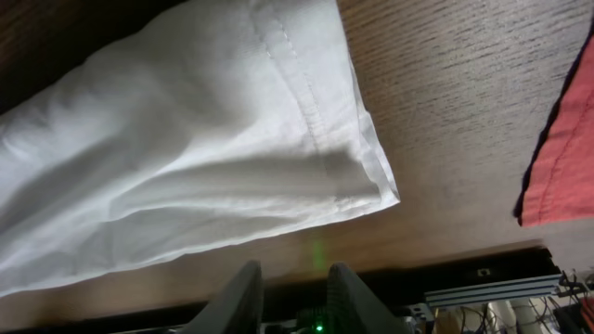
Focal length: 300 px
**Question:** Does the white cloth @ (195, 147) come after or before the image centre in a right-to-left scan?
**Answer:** after

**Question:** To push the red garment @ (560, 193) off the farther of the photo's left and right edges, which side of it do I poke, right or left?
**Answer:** right

